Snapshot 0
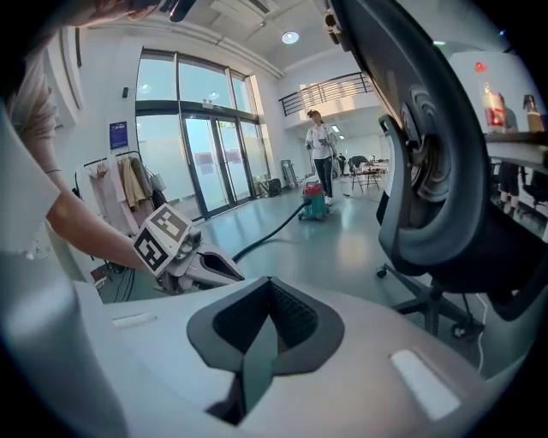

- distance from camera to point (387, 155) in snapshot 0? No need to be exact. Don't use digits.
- Five hundred three centimetres.
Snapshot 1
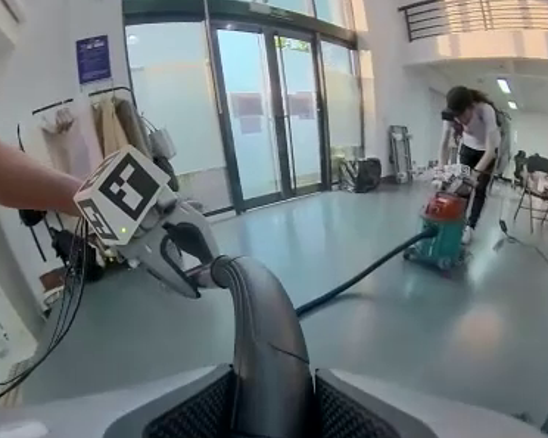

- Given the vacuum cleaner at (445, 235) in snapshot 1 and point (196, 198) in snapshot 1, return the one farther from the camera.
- Point (196, 198) in snapshot 1.
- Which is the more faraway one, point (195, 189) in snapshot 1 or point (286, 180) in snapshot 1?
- Point (286, 180) in snapshot 1.
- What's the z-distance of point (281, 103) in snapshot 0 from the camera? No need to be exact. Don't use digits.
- Three hundred ninety-eight centimetres.
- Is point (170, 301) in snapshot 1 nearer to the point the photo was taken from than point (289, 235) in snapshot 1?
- Yes.
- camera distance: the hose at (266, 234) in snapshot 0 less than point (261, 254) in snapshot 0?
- No.
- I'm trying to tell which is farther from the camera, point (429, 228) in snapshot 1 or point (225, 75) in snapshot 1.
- Point (225, 75) in snapshot 1.
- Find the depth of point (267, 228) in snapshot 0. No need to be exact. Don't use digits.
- One hundred sixty-three centimetres.
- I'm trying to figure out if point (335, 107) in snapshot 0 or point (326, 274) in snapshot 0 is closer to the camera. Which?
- Point (326, 274) in snapshot 0.
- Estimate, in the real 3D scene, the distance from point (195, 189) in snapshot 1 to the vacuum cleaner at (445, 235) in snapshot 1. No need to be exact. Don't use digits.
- Two hundred forty-one centimetres.
